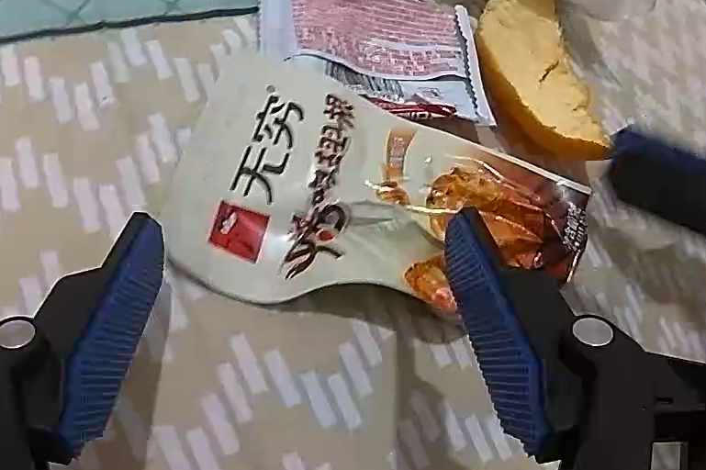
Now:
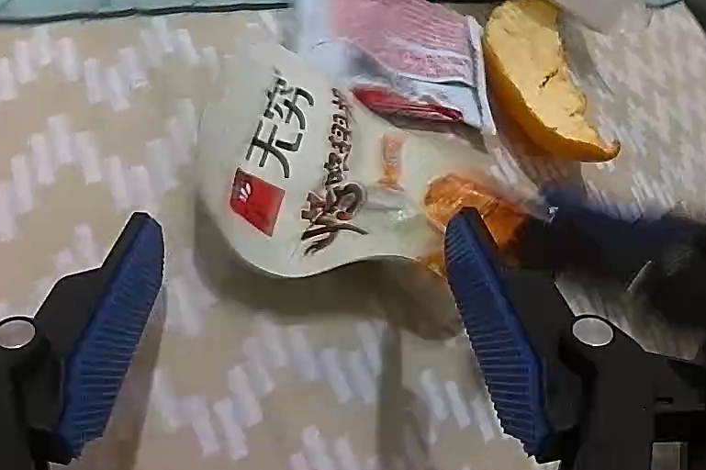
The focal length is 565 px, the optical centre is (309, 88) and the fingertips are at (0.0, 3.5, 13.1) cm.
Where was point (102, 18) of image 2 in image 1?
[72, 34]
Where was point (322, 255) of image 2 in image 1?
[303, 277]
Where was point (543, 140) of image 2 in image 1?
[543, 139]
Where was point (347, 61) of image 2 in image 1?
[322, 71]
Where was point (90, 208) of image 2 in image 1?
[58, 232]
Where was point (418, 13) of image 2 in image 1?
[400, 11]
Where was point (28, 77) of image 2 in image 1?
out of view
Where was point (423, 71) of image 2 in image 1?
[410, 70]
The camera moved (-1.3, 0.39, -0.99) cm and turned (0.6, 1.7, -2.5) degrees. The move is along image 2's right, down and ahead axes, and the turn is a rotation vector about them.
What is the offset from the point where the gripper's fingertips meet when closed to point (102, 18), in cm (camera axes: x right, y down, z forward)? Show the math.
In image 1: (72, 34)
Lens distortion: too large to triangulate
Depth by eye ≈ 18.3 cm
Right of the camera ≈ -7.1 cm
Down from the camera ≈ -2.4 cm
From the fingertips = (right, down, depth) − fingertips = (-7.1, -2.4, 18.3) − (0.0, 3.5, 13.1) = (-7.1, -5.9, 5.2) cm
Between the fingers? no
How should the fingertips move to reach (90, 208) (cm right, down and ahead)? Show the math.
In image 1: (58, 232)
Lens distortion: too large to triangulate
Depth by eye ≈ 14.5 cm
Right of the camera ≈ -6.0 cm
Down from the camera ≈ 3.3 cm
From the fingertips = (right, down, depth) − fingertips = (-6.0, 3.3, 14.5) − (0.0, 3.5, 13.1) = (-6.0, -0.2, 1.4) cm
Between the fingers? no
